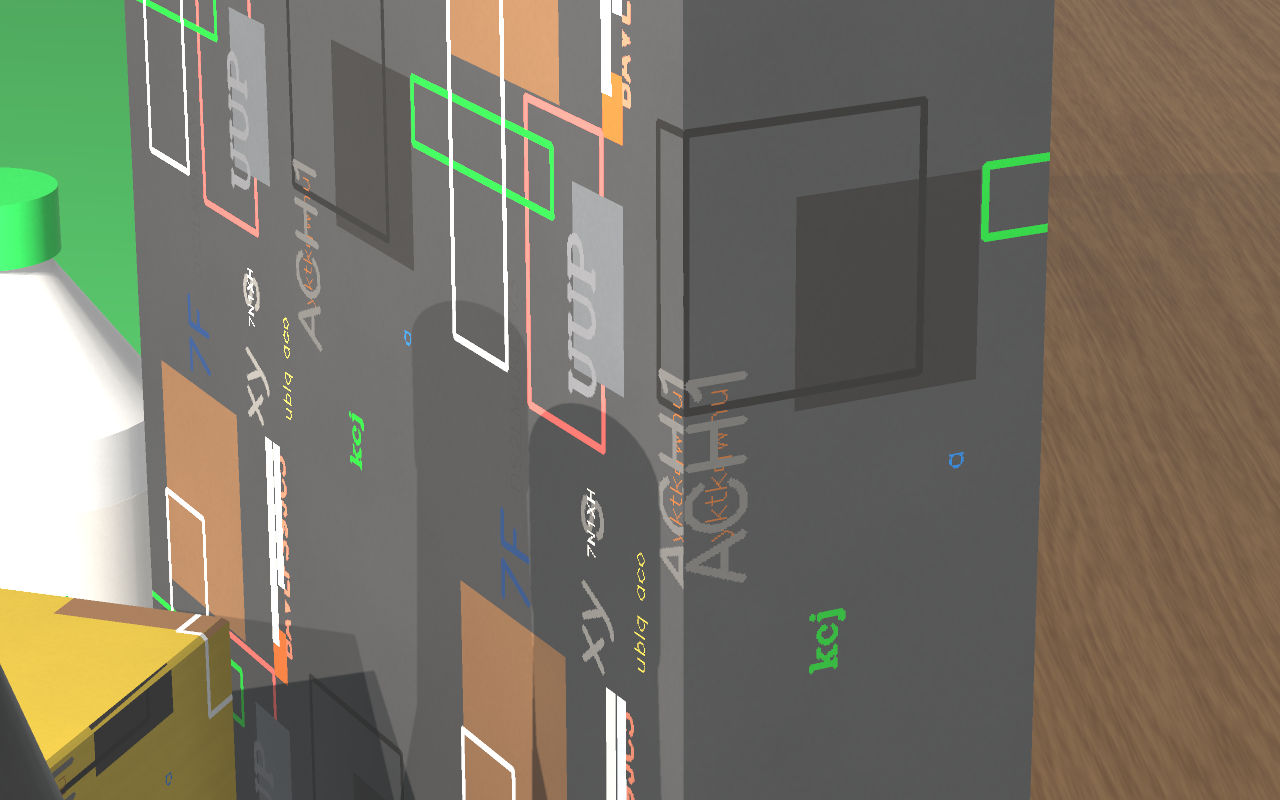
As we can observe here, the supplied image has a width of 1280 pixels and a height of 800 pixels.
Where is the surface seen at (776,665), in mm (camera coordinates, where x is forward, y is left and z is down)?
(501, -18, 34)

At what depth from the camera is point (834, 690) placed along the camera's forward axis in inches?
19.96

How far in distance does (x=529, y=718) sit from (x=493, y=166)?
0.078m

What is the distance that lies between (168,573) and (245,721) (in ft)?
0.119

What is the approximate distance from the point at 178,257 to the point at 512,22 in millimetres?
142

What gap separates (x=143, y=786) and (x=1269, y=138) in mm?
3617

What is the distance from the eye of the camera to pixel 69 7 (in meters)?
1.556

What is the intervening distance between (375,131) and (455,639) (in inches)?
2.92

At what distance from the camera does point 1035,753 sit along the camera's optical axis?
2554mm

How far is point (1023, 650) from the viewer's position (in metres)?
0.520

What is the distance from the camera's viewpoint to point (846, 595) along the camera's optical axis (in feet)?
1.652

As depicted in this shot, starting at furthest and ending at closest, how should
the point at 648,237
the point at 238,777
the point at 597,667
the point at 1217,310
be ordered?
the point at 1217,310 → the point at 238,777 → the point at 597,667 → the point at 648,237

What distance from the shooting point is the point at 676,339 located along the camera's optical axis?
0.482 metres

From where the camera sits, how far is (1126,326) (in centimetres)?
344.4

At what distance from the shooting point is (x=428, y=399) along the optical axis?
1.817ft

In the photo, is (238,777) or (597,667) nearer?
(597,667)

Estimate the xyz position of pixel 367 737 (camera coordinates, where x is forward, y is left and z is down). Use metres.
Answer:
(0.595, 0.042, 0.052)

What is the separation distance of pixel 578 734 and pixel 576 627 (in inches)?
0.61

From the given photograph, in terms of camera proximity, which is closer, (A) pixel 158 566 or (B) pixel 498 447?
(B) pixel 498 447

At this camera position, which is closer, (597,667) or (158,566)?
(597,667)

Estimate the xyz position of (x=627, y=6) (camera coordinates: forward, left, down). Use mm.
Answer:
(480, 2, -49)

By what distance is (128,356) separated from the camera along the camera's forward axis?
2.513ft

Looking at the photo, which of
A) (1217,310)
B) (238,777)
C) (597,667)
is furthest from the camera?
(1217,310)
